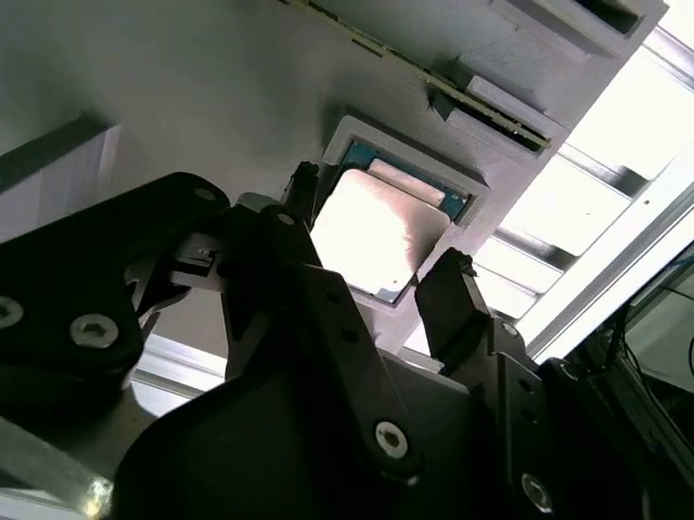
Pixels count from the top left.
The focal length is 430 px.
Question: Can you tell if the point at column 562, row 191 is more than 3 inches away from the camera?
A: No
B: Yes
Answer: B

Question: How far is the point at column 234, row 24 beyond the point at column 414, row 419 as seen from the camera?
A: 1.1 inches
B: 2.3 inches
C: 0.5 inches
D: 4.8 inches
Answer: B

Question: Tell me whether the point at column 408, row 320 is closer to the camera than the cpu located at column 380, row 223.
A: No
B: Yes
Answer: A

